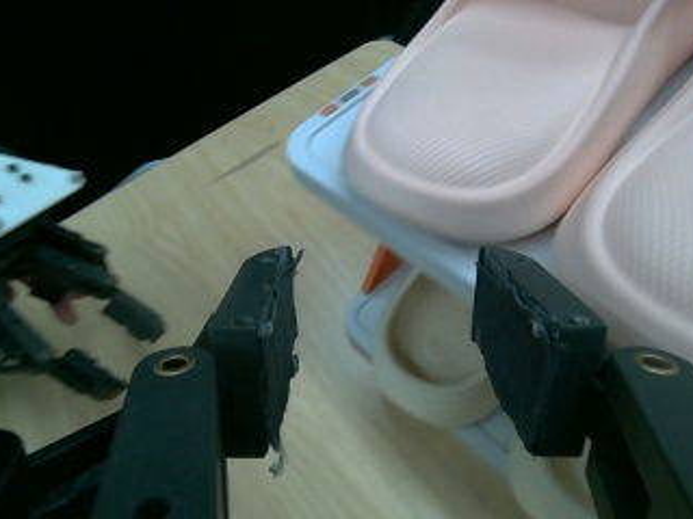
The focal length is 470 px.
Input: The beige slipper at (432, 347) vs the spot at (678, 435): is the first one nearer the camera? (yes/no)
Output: no
